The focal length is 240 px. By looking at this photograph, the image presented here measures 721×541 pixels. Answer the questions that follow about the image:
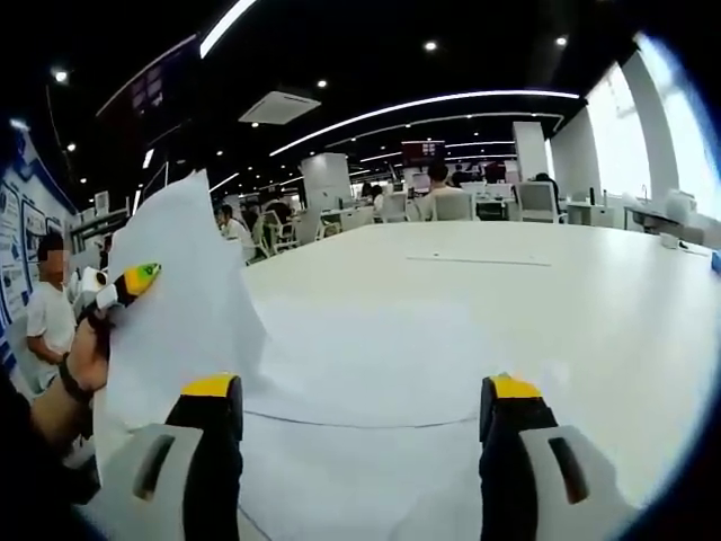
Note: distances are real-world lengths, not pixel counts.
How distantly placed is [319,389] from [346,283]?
235 millimetres

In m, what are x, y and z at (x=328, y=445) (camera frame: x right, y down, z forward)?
(-0.019, 0.102, 0.115)

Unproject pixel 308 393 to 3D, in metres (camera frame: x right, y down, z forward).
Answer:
(-0.039, 0.090, 0.161)

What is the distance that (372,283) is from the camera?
37.1cm

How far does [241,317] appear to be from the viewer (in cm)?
17.0

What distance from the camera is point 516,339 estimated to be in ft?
0.58

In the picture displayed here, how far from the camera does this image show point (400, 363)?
183 mm

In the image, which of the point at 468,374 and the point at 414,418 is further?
the point at 468,374

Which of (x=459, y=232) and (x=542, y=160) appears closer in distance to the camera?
(x=459, y=232)

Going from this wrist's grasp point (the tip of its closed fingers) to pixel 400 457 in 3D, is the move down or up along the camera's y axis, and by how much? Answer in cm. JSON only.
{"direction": "down", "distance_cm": 4.4}

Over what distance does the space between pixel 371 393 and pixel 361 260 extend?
0.37 meters

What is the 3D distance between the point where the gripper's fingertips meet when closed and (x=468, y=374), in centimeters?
7.6

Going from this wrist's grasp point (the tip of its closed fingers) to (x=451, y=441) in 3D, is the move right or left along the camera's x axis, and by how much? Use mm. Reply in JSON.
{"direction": "right", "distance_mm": 40}

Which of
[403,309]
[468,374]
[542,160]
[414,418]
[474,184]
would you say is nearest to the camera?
[414,418]

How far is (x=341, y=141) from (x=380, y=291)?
5015mm

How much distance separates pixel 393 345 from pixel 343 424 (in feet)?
0.31

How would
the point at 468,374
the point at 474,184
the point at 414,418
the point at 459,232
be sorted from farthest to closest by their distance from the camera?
the point at 474,184, the point at 459,232, the point at 468,374, the point at 414,418

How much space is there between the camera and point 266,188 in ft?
14.43

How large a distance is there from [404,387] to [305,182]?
16.139ft

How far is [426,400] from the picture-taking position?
0.459ft

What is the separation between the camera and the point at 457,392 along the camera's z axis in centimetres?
14.0

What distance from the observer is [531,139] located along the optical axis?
319.2cm

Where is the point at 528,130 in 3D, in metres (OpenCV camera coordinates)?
(3.293, -2.835, 3.142)

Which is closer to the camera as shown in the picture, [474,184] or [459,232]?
[459,232]

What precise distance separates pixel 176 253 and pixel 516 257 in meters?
0.53

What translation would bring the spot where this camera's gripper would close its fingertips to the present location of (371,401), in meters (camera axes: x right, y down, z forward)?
(-0.004, 0.032, 0.020)

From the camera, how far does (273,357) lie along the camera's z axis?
21.1cm
